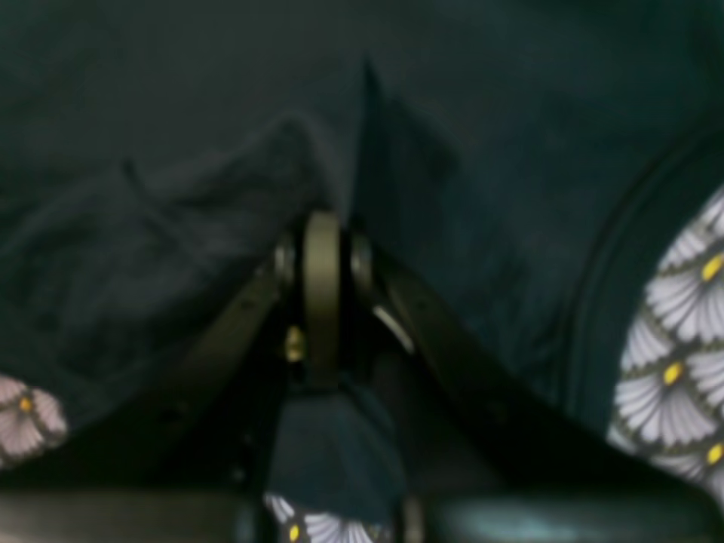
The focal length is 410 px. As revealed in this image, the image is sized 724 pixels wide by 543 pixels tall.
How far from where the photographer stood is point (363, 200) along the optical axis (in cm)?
16.9

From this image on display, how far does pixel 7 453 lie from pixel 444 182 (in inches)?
9.82

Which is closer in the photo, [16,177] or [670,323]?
[670,323]

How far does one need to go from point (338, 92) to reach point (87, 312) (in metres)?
0.153

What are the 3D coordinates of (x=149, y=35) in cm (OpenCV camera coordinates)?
(-10.6, -11.8, 19.9)

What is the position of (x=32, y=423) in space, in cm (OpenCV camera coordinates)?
(-16.3, 7.5, 19.5)

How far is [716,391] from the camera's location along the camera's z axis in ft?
0.521

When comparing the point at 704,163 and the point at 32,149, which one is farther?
the point at 32,149

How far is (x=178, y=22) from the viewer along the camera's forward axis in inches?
7.75

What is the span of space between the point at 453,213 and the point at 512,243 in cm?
2.6

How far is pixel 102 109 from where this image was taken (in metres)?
0.201

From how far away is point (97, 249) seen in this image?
190mm

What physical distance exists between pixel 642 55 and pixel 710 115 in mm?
34

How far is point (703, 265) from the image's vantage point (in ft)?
0.530

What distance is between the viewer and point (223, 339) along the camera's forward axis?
7.2cm

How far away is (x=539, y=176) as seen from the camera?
17.2 centimetres

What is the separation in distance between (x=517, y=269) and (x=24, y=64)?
0.271m

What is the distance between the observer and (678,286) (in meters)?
0.162

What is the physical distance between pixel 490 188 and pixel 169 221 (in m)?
0.141

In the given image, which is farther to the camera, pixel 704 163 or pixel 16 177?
pixel 16 177

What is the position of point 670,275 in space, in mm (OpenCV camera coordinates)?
(117, 2, 163)
